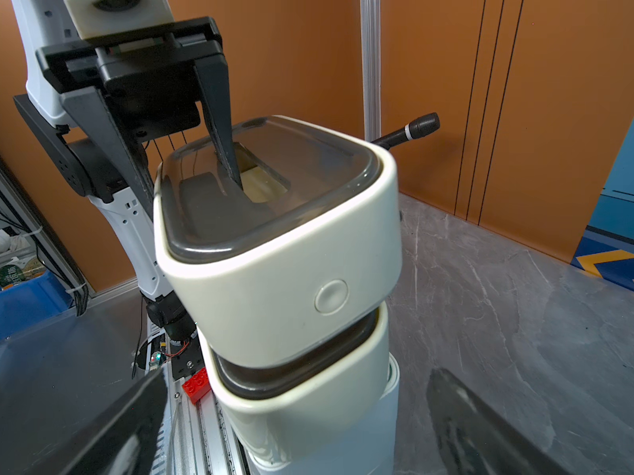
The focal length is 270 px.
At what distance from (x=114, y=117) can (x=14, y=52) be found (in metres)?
0.65

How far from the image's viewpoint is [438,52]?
700mm

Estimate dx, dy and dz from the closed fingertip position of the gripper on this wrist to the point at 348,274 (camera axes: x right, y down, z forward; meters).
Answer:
(0.019, -0.034, 0.018)

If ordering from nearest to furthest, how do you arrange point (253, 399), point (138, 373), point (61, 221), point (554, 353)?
point (253, 399) → point (554, 353) → point (138, 373) → point (61, 221)

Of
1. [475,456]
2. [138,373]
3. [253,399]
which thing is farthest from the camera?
[138,373]

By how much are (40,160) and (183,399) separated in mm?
593

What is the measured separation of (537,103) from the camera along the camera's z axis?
22.61 inches

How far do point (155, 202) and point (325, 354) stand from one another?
0.415ft

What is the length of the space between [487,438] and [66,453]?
0.10 m

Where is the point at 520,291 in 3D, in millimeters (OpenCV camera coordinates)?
(407, 100, 569)

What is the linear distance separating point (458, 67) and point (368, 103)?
12.64 inches

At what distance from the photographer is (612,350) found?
0.46m

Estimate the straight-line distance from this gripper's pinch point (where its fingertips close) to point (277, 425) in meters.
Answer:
0.07

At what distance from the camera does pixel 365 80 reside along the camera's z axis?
2.979 ft

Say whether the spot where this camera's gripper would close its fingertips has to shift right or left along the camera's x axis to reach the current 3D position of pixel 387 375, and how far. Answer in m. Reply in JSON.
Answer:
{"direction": "right", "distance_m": 0.056}

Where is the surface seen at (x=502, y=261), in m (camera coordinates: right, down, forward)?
(0.419, 0.049, 0.639)

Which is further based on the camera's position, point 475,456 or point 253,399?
point 253,399

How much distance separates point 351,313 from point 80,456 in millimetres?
97

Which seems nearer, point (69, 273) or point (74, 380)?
point (74, 380)

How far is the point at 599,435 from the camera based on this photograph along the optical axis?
0.37 meters

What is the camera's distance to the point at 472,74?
0.65 m

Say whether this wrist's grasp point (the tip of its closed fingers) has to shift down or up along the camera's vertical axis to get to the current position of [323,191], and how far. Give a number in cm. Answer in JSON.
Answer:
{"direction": "up", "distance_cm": 6.7}

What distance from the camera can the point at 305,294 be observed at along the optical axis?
10.7 centimetres

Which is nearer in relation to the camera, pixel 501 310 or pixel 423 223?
pixel 501 310

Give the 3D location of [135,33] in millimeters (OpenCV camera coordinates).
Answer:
(-107, -112, 146)

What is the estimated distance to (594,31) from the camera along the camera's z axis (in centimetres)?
47.4

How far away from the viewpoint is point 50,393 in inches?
19.45
